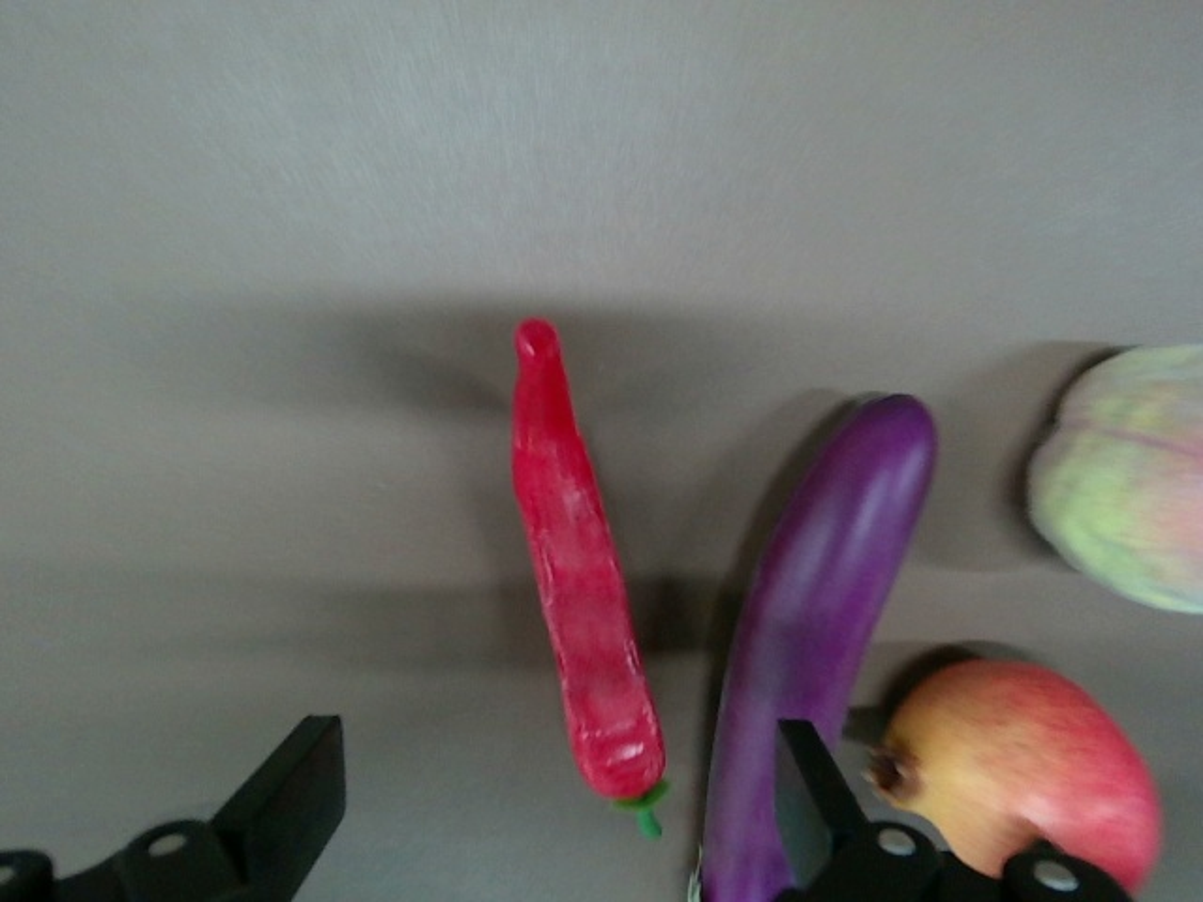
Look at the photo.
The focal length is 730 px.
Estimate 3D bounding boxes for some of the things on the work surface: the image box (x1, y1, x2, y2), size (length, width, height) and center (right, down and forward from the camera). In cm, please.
- red chili pepper: [513, 319, 667, 836], [16.9, 2.7, 2.5], [-0.6, 4.4, 22.4] cm

